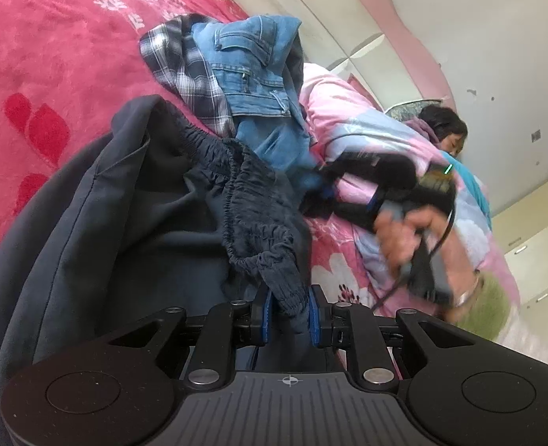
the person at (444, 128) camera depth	0.958 m
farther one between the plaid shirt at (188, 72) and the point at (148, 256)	the plaid shirt at (188, 72)
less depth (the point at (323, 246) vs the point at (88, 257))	the point at (88, 257)
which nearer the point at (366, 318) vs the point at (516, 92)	the point at (366, 318)
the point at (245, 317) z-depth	0.100 m
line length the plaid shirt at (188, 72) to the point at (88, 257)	0.305 m
